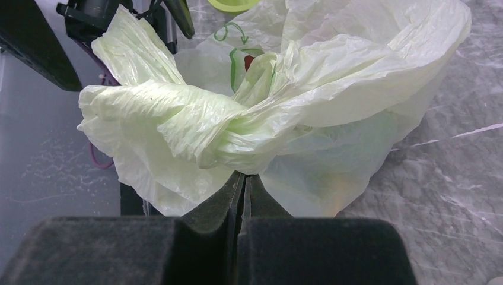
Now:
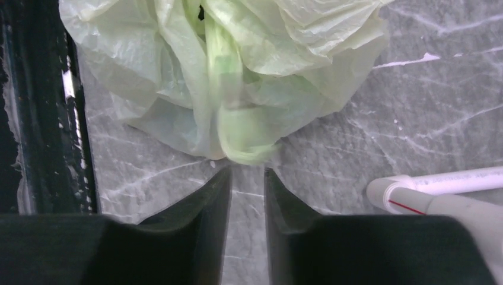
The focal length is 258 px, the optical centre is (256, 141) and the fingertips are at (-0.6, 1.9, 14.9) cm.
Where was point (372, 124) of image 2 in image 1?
[479, 202]
